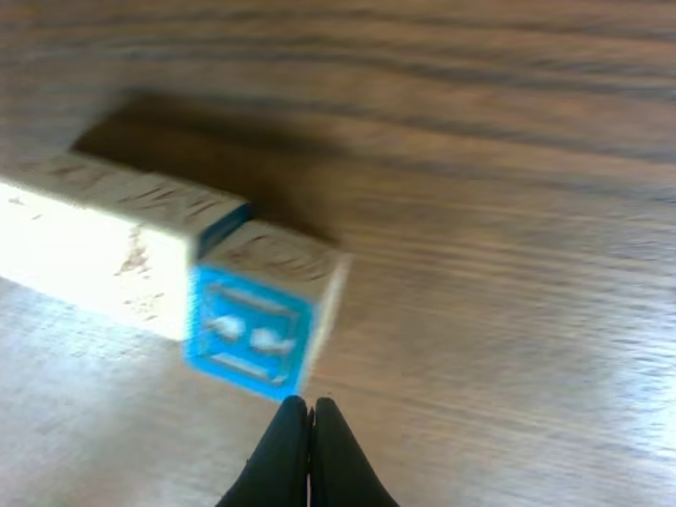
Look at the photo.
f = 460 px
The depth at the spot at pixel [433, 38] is 4 in.
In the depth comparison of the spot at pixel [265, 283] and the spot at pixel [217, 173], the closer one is the spot at pixel [265, 283].
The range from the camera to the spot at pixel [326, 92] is 4 in.
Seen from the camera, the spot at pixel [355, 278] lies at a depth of 5 in.
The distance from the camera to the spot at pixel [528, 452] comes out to 5 in.
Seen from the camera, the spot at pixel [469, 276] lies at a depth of 5 in.
